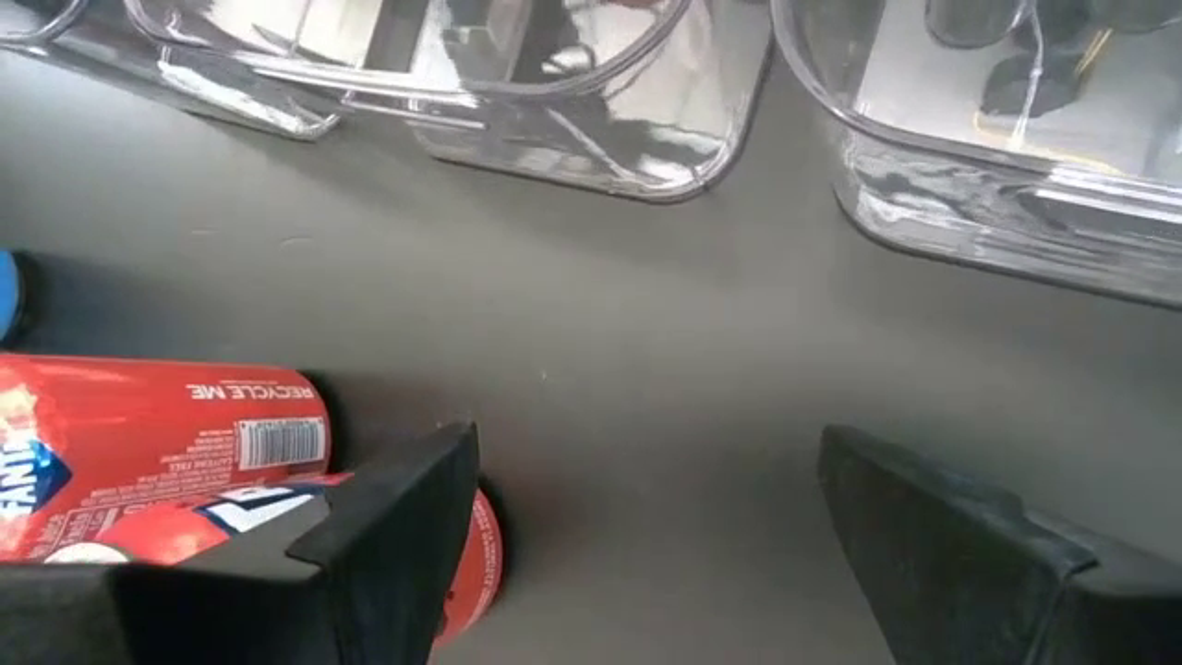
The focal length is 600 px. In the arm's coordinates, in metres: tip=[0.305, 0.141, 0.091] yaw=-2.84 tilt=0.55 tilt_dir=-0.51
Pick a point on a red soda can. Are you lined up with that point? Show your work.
Red soda can: at (174, 529)
Where the gripper would land: (741, 400)
Offset right in the picture ≈ -0.105 m
Offset up in the picture ≈ -0.024 m
Picture right, in the arm's axes = (cos(yaw), sin(yaw)) = (cos(-2.84), sin(-2.84)) = (-0.955, -0.297)
Picture up, in the arm's axes = (-sin(yaw), cos(yaw)) = (0.297, -0.955)
Move = offset right × picture right + offset up × picture up = -0.105 × (-0.955, -0.297) + (-0.024) × (0.297, -0.955) = (0.093, 0.054) m
Goal = tip + move = (0.305, 0.141) + (0.093, 0.054) = (0.398, 0.195) m
Distance to move = √(0.093² + 0.054²) = 0.108 m
Lined up (within 0.02 m)? 0.108 ≥ 0.02, so no
